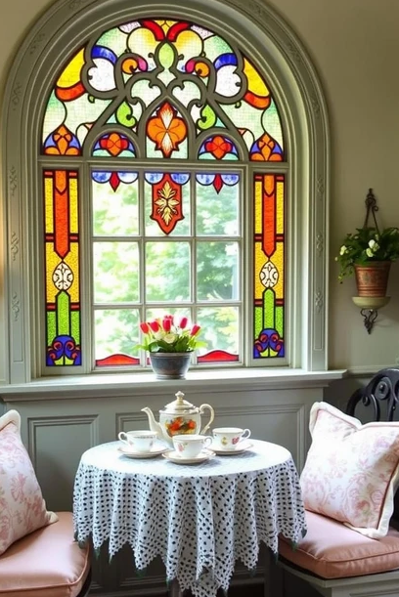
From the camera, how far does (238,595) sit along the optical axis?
11.3 ft

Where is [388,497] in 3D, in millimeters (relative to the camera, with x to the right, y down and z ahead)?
(683, 721, 2890)

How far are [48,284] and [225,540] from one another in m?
1.41

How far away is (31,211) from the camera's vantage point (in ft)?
10.7

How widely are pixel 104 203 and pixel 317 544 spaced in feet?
5.44

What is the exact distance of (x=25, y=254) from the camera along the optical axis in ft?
10.6

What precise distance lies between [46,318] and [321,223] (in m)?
1.27

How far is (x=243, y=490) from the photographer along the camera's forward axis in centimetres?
253

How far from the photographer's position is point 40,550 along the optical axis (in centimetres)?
263

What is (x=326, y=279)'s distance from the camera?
11.7ft

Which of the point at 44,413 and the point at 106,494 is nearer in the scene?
the point at 106,494

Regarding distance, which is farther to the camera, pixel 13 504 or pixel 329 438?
pixel 329 438

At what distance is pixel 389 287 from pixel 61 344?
1.50m

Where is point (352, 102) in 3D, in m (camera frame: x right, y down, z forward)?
(0.67, -0.87, 3.63)

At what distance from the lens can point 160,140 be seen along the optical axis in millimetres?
3519

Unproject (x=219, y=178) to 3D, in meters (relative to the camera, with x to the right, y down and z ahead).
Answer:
(0.09, -0.53, 3.59)

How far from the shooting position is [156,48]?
3.50m

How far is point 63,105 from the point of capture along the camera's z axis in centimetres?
341

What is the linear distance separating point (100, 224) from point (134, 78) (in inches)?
25.1

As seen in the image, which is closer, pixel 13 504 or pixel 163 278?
pixel 13 504

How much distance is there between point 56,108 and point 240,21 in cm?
87
